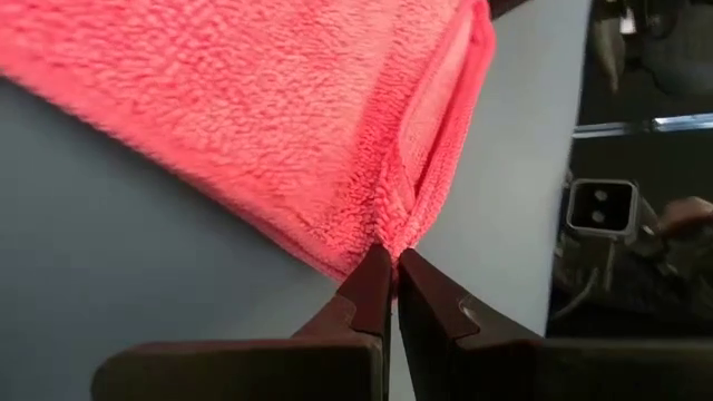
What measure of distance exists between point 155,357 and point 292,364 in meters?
0.01

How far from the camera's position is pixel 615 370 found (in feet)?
0.12

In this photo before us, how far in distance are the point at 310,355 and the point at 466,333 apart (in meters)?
0.03

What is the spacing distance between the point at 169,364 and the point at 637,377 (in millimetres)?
47

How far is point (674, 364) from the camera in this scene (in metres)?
0.04

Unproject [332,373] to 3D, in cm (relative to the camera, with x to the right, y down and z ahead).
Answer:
(-0.3, 1.7, 3.6)

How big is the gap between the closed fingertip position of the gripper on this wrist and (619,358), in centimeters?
7.6

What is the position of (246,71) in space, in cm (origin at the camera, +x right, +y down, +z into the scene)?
(-3.0, -3.6, 9.7)

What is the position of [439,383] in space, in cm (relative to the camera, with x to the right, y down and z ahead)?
(1.4, 3.3, 6.5)

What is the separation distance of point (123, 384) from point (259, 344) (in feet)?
0.05

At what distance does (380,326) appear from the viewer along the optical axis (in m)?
0.06

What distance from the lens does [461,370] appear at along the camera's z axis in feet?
0.18

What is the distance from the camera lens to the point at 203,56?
0.294 feet

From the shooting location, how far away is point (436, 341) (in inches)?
2.60

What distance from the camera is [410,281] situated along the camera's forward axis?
8.4 centimetres

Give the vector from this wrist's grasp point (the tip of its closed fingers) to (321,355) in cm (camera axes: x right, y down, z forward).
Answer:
(-1.4, -0.4, -7.4)

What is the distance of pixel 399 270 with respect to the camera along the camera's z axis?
0.307 ft

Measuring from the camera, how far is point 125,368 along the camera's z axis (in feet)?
0.12
